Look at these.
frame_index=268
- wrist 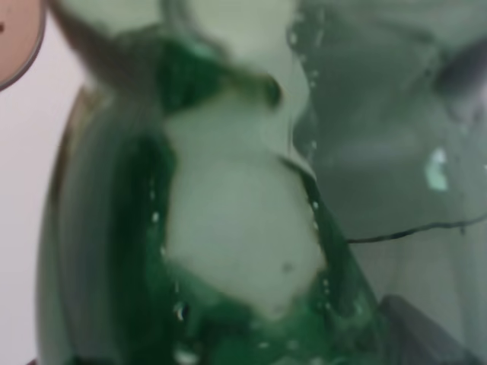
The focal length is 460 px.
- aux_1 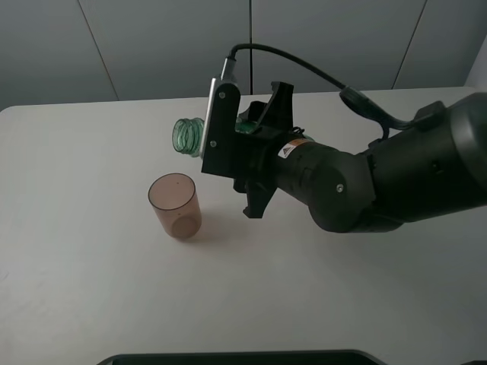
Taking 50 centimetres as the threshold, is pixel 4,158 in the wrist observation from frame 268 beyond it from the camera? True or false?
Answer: false
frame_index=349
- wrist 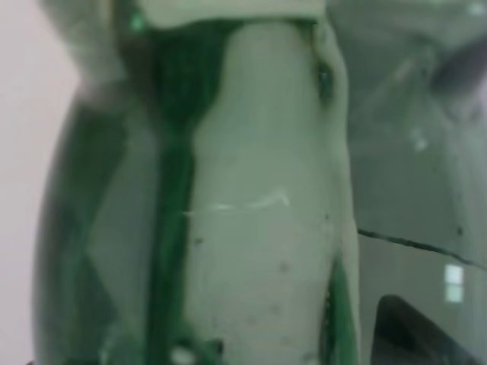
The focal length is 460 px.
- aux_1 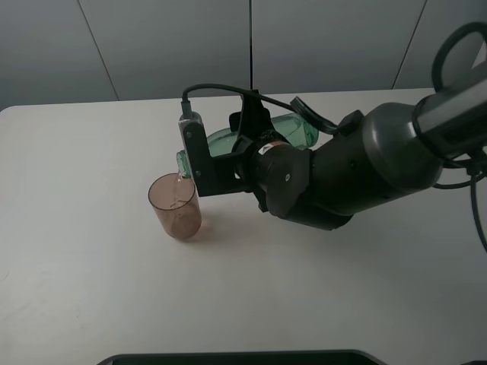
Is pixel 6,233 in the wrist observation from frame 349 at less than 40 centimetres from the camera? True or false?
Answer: true
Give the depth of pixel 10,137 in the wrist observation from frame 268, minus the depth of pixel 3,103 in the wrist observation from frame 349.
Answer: 4 centimetres
